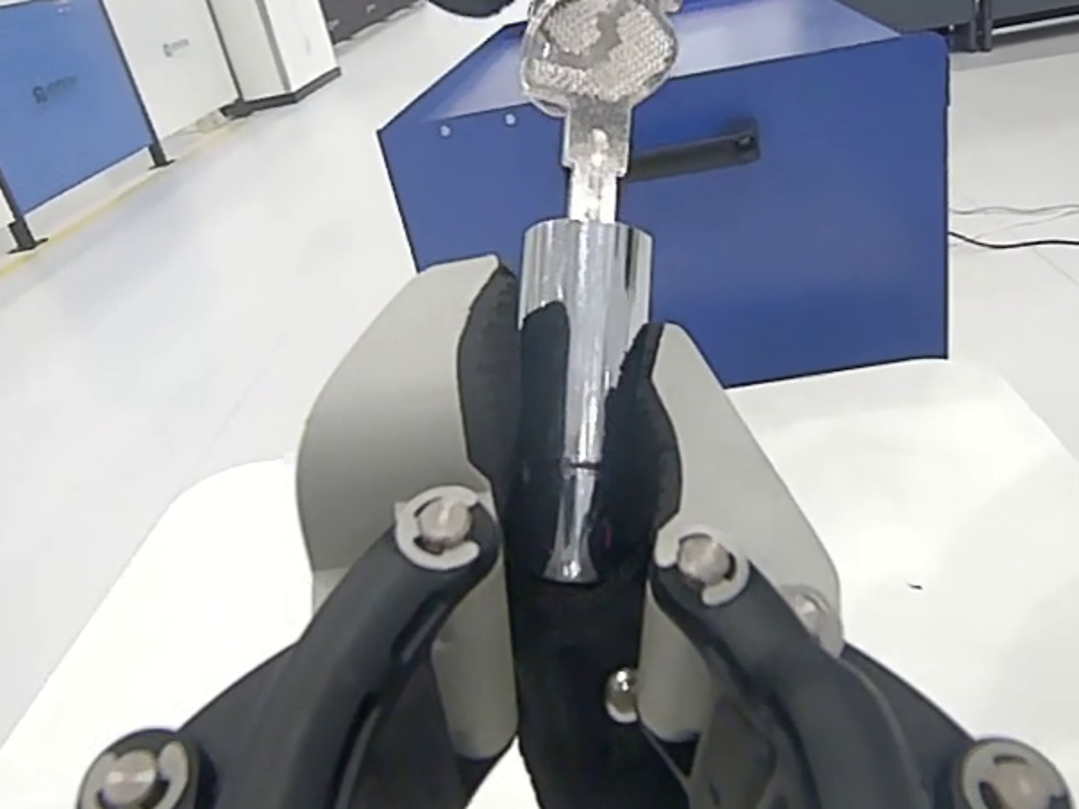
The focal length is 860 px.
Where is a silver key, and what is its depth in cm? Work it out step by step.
Location: (599, 36)
Edge pixels: (520, 67), (639, 99)
Apparent size = sqrt((639 - 520)^2 + (99 - 67)^2) = 123 px
Actual size: about 2.0 cm
Depth = focal length * actual size / apparent size = 860 * 2.0 / 123 = 14.0 cm
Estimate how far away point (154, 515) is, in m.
1.747
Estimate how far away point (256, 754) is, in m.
0.069
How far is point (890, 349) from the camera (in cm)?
66.4
